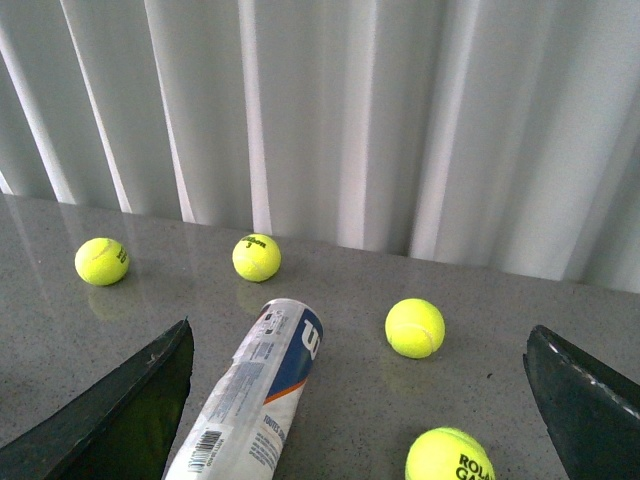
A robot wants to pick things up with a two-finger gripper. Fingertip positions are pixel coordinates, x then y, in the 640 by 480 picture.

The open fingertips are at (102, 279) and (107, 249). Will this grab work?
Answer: Yes

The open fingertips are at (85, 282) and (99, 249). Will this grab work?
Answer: Yes

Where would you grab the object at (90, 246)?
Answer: [[68, 269], [135, 258]]

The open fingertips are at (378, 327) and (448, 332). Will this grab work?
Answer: Yes

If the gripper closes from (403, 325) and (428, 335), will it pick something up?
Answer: No

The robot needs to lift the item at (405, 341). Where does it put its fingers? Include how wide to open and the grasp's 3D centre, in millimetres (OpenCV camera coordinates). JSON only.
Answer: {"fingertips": [[383, 315], [450, 346]], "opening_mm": 84, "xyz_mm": [110, 99, 462]}

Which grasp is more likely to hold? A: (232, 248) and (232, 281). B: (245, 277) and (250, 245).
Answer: B

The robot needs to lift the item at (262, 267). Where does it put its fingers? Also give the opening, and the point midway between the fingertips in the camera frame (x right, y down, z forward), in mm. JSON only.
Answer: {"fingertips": [[228, 255], [284, 262]], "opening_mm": 85, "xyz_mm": [-93, 20, 578]}

